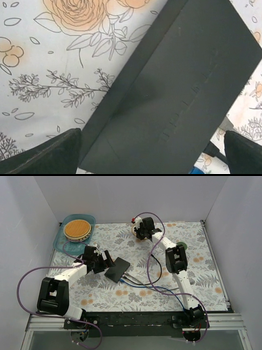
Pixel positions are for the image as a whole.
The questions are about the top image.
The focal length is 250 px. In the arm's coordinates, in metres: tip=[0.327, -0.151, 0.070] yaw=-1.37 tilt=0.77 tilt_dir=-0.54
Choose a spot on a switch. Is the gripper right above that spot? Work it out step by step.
Switch: at (178, 78)
Spot straight below the gripper: (132, 121)
Error right in the image ~ 0.037 m
Error up in the image ~ 0.026 m
Image right, in the arm's axes = (cos(yaw), sin(yaw)) = (cos(-1.37), sin(-1.37)) = (0.199, -0.980)
Image up, in the arm's axes = (-sin(yaw), cos(yaw)) = (0.980, 0.199)
Move = error right * image right + error up * image up = 0.037 * (0.199, -0.980) + 0.026 * (0.980, 0.199) = (0.033, -0.031) m
Goal = tip + move = (0.327, -0.151) + (0.033, -0.031) = (0.360, -0.182) m
Length of the move = sqrt(0.033**2 + (-0.031)**2) = 0.045 m
Lined up (within 0.02 m)? 0.045 >= 0.02, so no
